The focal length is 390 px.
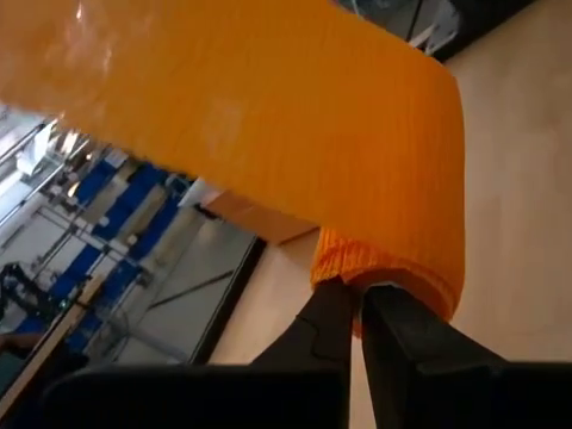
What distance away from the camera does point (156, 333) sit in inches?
138.18

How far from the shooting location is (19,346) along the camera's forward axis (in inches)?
88.82

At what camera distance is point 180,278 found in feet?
13.631

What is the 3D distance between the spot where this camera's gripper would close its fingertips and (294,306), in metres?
0.321

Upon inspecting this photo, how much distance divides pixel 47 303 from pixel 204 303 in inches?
40.31

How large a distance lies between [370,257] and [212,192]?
1.395ft

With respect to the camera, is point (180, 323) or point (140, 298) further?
point (140, 298)

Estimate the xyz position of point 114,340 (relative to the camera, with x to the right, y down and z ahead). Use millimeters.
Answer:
(-1061, 786, 2499)

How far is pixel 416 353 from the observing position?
5.9 cm

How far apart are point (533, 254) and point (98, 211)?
5071 millimetres

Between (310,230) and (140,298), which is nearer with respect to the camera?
(310,230)

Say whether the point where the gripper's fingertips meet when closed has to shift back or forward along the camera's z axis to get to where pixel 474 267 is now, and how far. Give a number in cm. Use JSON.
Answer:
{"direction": "forward", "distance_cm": 14.7}

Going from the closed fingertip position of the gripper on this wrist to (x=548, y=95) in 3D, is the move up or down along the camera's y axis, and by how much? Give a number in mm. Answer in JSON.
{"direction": "up", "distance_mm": 120}

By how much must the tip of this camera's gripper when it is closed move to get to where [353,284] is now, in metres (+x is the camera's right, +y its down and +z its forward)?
(-0.004, -0.003, -0.017)

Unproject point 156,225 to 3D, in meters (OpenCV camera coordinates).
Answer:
(-1.566, 0.139, 4.879)

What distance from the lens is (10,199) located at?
4.470m

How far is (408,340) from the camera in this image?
0.063 meters

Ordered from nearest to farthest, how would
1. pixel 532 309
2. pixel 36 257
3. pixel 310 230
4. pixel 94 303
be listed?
pixel 532 309 → pixel 310 230 → pixel 94 303 → pixel 36 257

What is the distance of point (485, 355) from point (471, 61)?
0.488m

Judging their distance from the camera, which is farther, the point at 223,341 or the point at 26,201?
the point at 26,201

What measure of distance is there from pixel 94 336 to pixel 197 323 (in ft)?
2.264

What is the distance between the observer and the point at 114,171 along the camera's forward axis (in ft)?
16.117

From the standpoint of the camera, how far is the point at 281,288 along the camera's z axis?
0.471 meters

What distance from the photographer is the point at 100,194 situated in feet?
15.690

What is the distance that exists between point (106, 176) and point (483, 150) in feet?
16.761

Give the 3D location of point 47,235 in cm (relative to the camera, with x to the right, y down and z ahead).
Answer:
(-261.9, 23.1, 448.4)

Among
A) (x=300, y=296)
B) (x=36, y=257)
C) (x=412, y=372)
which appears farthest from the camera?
(x=36, y=257)
